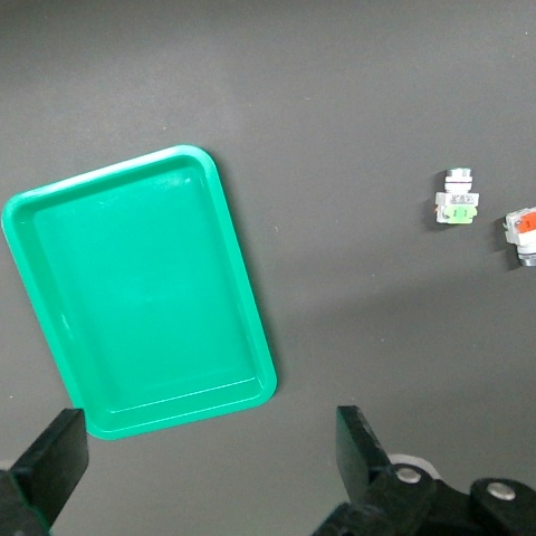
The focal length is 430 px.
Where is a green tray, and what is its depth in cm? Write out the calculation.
Pixel: (126, 248)
Edge pixels: (101, 170), (175, 424)
Apparent span = sqrt((175 - 101)^2 + (424 - 170)^2) = 265 px
Real span: about 32.9 cm
Distance = focal length * real span / apparent span = 430 * 32.9 / 265 = 53.4 cm
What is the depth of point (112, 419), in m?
0.576
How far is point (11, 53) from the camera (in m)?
0.490
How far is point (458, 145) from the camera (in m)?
0.495
